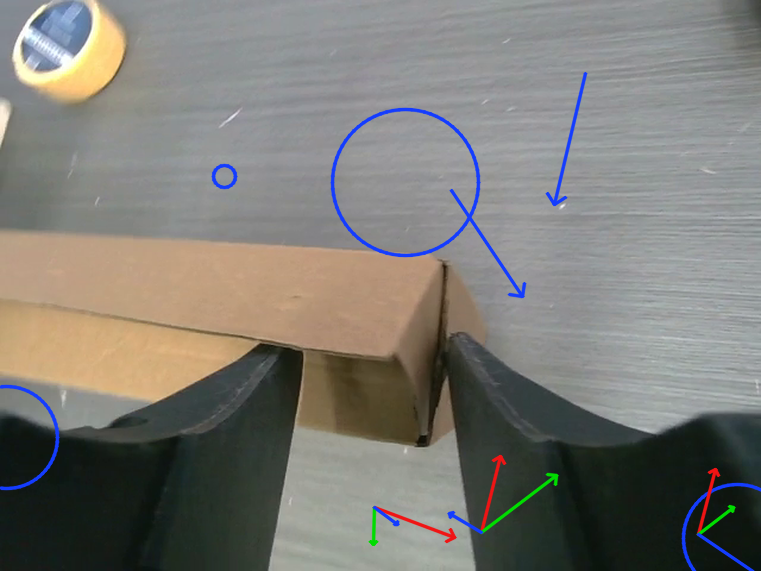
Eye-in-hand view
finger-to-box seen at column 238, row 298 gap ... 0.045 metres
